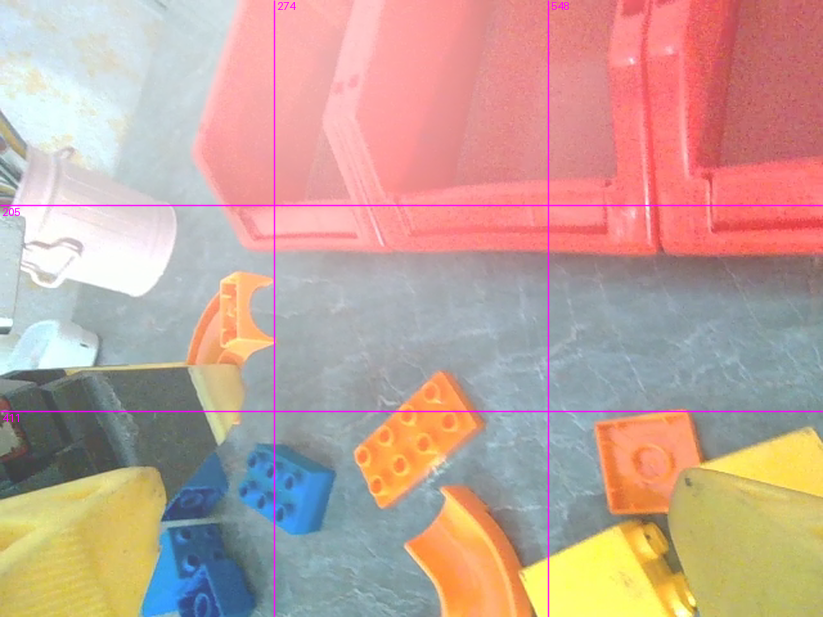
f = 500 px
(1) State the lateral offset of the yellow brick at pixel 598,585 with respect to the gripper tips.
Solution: right 0.055 m
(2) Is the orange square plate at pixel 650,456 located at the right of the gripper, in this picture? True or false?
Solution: true
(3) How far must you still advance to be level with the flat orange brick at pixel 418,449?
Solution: 0.104 m
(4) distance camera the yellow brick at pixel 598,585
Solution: 0.153 m
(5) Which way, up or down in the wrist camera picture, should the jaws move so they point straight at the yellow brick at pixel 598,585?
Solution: down
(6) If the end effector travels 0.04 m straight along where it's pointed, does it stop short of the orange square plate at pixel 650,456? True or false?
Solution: true
